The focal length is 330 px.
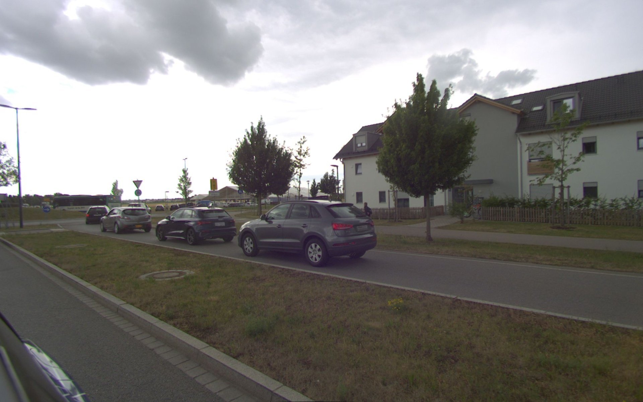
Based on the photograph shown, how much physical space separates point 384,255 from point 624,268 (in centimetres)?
511

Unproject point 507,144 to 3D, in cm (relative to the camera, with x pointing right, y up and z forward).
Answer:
(1427, 405, 2494)

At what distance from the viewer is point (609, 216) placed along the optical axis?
18.2m

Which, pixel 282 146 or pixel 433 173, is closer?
pixel 433 173

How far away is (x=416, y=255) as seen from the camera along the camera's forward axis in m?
9.17

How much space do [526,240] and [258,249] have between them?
38.4 ft

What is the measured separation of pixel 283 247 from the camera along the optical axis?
8.64 m

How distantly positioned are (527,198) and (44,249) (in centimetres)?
2777

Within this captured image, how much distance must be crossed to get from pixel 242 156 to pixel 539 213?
18610mm

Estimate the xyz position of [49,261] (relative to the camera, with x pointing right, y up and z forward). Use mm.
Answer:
(-6901, -1551, 8631)

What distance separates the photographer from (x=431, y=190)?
14.1m

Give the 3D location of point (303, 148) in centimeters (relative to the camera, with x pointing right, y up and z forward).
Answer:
(-116, 435, 2939)

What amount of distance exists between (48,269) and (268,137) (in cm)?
1628

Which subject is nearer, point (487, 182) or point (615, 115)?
point (615, 115)

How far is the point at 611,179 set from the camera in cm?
2106

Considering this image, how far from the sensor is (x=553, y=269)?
23.5ft

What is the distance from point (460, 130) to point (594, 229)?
9.50 meters

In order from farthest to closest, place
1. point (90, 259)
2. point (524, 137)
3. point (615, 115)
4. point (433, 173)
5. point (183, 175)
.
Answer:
point (183, 175), point (524, 137), point (615, 115), point (433, 173), point (90, 259)

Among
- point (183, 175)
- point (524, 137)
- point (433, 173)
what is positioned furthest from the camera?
point (183, 175)

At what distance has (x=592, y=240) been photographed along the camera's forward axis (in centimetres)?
1359

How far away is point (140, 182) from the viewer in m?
29.1

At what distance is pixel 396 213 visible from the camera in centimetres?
2420

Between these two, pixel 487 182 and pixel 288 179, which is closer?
pixel 288 179
